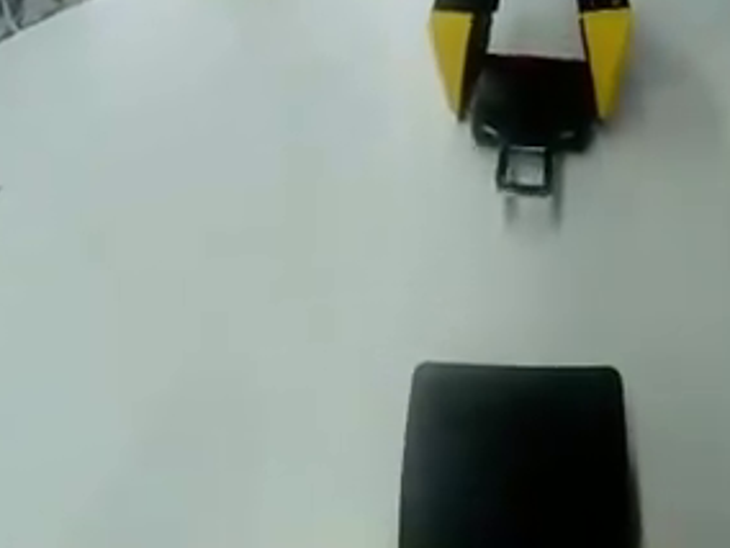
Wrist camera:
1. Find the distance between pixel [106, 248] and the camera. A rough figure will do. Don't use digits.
Nine inches.
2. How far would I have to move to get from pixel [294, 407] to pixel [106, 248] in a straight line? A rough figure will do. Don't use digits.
Five inches.
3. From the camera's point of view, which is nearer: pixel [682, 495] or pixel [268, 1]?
Pixel [682, 495].
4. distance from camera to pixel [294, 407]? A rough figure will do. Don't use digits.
Six inches.
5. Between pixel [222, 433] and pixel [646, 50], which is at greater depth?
Pixel [646, 50].
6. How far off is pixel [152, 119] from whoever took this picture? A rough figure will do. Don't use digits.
Twelve inches.
